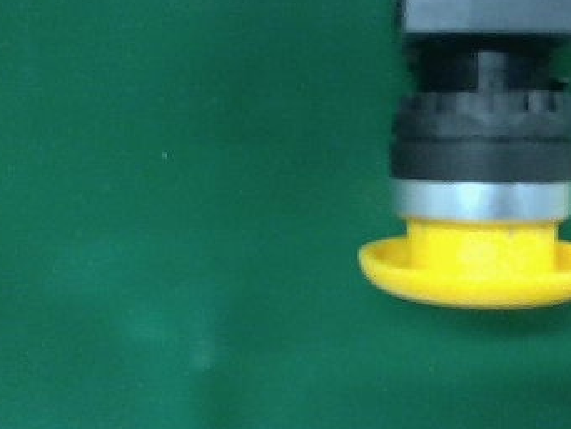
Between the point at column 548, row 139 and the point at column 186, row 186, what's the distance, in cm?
6.5 cm
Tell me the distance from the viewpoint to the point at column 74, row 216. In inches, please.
5.7 in
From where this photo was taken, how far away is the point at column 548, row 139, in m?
0.113 m
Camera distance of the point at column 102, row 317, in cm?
15.0 cm
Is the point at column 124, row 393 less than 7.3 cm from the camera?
No
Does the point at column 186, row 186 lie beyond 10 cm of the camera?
Yes
